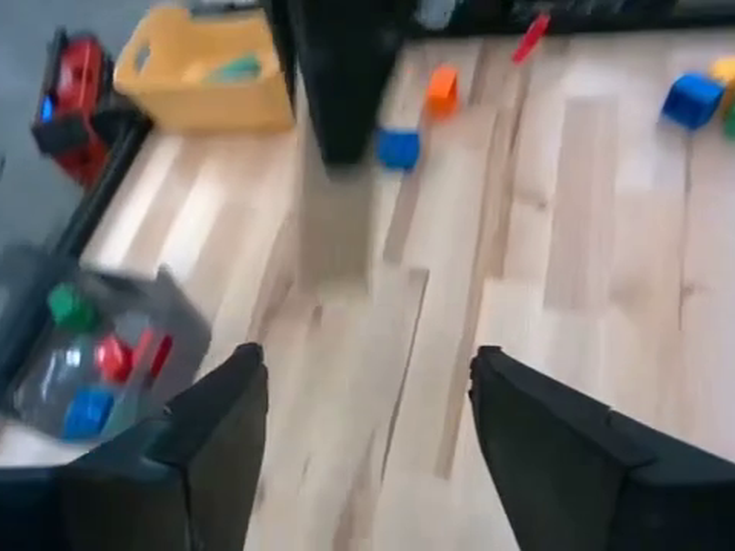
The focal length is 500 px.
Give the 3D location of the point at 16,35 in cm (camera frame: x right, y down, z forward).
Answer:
(-198.7, -135.8, 263.3)

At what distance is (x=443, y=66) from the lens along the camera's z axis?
0.52 metres

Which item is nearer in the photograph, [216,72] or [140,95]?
[140,95]

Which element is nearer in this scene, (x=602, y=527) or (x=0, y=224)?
(x=602, y=527)

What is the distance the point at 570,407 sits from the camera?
0.254 ft

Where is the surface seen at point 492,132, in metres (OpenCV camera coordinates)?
(0.114, -0.132, 0.469)

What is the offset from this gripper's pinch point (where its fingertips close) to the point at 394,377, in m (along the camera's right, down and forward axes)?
(0.018, 0.056, 0.263)

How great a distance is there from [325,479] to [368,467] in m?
0.03

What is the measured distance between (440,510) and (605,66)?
41.9 centimetres

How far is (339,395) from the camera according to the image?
0.37 metres

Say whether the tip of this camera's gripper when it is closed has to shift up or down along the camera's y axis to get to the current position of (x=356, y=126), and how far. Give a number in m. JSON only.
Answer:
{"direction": "up", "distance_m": 0.058}

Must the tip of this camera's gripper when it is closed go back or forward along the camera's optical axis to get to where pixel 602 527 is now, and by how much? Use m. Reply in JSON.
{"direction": "back", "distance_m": 0.044}

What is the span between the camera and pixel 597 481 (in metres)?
0.07

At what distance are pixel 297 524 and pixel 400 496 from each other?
7.3cm

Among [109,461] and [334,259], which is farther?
[334,259]

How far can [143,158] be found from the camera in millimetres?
552

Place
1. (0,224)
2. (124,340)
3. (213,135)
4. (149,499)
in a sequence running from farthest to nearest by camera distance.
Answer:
(0,224) → (213,135) → (124,340) → (149,499)

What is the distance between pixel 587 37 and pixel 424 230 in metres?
0.26

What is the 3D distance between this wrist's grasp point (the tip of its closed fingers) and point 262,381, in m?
0.03

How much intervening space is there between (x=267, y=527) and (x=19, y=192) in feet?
7.26

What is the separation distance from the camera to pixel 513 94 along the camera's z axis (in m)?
0.49

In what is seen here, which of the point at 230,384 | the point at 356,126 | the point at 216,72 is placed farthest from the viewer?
the point at 216,72

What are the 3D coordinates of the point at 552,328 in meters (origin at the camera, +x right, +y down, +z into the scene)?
(0.132, 0.038, 0.370)

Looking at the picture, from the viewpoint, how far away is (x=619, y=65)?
478mm

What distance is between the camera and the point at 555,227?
408mm

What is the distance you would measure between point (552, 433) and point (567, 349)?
12.06 inches

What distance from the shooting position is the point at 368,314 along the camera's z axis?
1.320 feet
